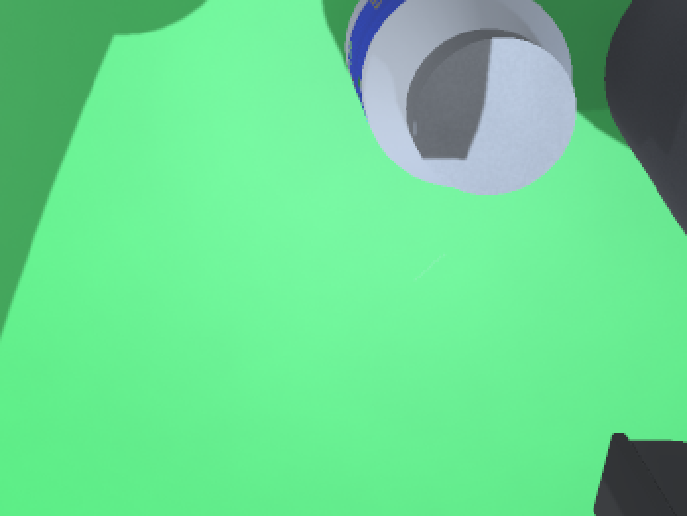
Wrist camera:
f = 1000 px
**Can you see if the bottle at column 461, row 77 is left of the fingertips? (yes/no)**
no

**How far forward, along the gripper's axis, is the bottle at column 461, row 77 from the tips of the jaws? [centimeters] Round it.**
9 centimeters

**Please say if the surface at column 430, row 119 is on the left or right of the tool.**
right

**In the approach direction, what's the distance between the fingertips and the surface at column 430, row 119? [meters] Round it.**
0.09 meters

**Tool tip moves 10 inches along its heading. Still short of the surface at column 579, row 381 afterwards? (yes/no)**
no

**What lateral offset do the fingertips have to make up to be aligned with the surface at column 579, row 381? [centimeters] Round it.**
right 12 centimeters

